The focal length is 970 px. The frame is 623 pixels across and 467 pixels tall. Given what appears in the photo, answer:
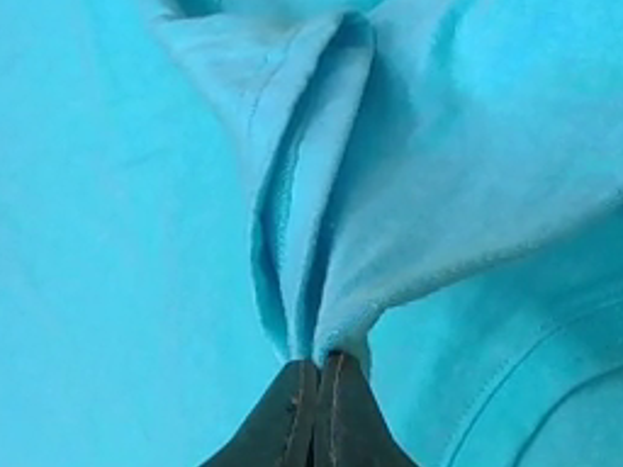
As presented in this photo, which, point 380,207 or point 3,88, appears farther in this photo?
point 3,88

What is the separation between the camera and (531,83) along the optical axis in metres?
0.189

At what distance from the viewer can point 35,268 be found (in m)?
0.444

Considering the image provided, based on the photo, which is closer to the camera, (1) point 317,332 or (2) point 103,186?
(1) point 317,332

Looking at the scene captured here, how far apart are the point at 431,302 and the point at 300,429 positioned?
6.76 inches

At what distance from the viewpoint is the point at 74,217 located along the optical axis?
16.66 inches

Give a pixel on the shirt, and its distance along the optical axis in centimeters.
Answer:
(13, 200), 46.0 centimeters

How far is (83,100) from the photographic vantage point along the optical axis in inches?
16.63

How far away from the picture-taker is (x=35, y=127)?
451 millimetres

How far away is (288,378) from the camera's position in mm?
132

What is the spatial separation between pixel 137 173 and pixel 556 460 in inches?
8.38

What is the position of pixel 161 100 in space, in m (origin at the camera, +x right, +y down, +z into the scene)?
(-0.058, -0.052, 0.383)

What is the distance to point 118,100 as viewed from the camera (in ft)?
1.326

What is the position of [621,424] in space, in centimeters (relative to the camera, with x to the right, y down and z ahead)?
(7.8, 4.8, 23.7)

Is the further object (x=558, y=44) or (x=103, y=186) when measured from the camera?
(x=103, y=186)

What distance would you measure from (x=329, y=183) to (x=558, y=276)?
3.58 inches

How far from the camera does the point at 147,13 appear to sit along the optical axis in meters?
0.370
